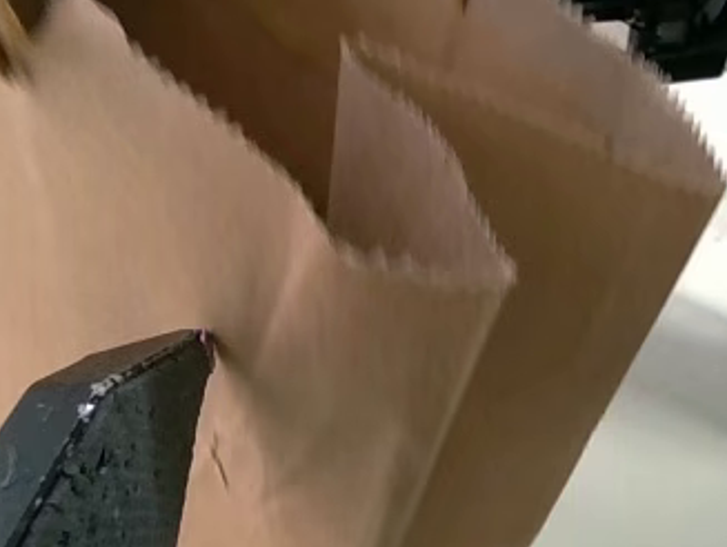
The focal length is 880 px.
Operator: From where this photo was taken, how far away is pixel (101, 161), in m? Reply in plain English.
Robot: From the viewpoint of this photo, pixel (101, 161) is 0.105 m away.
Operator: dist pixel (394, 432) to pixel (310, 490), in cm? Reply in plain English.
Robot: Between pixel (394, 432) and pixel (310, 490), the distance is 1.8 cm.
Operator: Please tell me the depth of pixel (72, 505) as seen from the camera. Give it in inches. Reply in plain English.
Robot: Pixel (72, 505) appears at a camera distance of 2.7 in.
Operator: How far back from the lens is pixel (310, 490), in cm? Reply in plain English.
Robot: Pixel (310, 490) appears at a camera distance of 10.4 cm.
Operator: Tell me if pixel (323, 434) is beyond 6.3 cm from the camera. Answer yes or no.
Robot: yes
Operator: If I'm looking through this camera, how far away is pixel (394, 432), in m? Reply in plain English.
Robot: The distance from the camera to pixel (394, 432) is 0.091 m.
